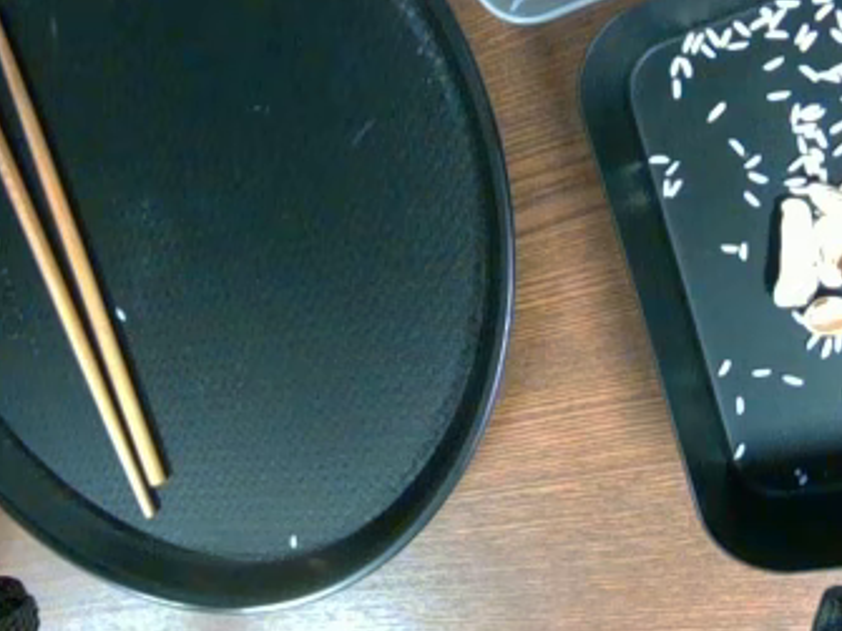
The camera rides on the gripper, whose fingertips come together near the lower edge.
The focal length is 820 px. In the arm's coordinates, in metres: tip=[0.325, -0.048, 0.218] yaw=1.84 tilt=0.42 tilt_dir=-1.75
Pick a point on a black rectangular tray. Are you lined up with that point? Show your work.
Black rectangular tray: pixel (835, 483)
Spot straight below the gripper: (642, 299)
Error right in the image ~ 0.069 m
Error up in the image ~ -0.067 m
Image right, in the arm's axes = (cos(yaw), sin(yaw)) = (cos(1.84), sin(1.84)) = (-0.266, 0.964)
Image up, in the arm's axes = (-sin(yaw), cos(yaw)) = (-0.964, -0.266)
Move = error right * image right + error up * image up = 0.069 * (-0.266, 0.964) + (-0.067) * (-0.964, -0.266) = (0.046, 0.084) m
Target = tip + move = (0.325, -0.048) + (0.046, 0.084) = (0.371, 0.036) m
Distance to move = sqrt(0.046**2 + 0.084**2) = 0.096 m
Lined up (within 0.02 m)? 0.096 >= 0.02, so no
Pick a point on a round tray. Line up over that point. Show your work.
Round tray: pixel (260, 94)
Spot straight below the gripper: (642, 299)
Error right in the image ~ -0.162 m
Error up in the image ~ 0.067 m
Image right, in the arm's axes = (cos(yaw), sin(yaw)) = (cos(1.84), sin(1.84)) = (-0.266, 0.964)
Image up, in the arm's axes = (-sin(yaw), cos(yaw)) = (-0.964, -0.266)
Move = error right * image right + error up * image up = -0.162 * (-0.266, 0.964) + 0.067 * (-0.964, -0.266) = (-0.021, -0.174) m
Target = tip + move = (0.325, -0.048) + (-0.021, -0.174) = (0.304, -0.222) m
Distance to move = sqrt((-0.021)**2 + (-0.174)**2) = 0.175 m
Lined up to begin with (within 0.02 m)? 0.175 >= 0.02, so no
